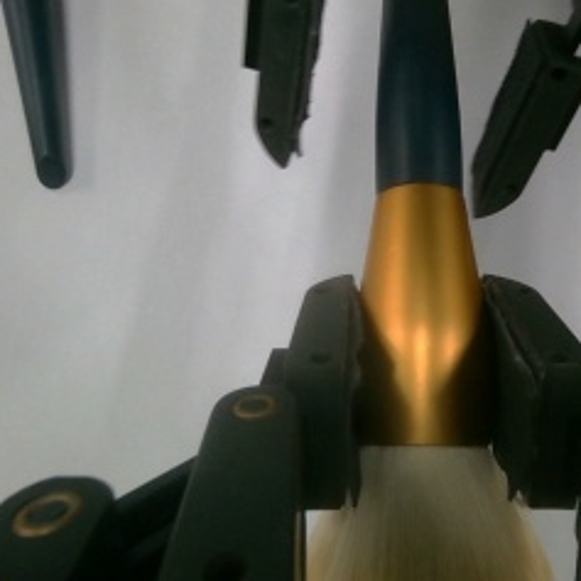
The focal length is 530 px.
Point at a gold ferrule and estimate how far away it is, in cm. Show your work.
Location: (422, 400)
Endpoints: (425, 185), (425, 442)
Size in the image = 442 - 185 = 257 px
Actual size ≈ 3.8 cm
Distance = focal length * actual size / size in the image = 530 * 3.8 / 257 = 7.8 cm
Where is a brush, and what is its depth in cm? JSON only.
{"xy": [395, 533], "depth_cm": 6.9}
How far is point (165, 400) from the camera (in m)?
0.169
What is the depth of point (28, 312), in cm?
16.8
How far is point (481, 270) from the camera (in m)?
0.203
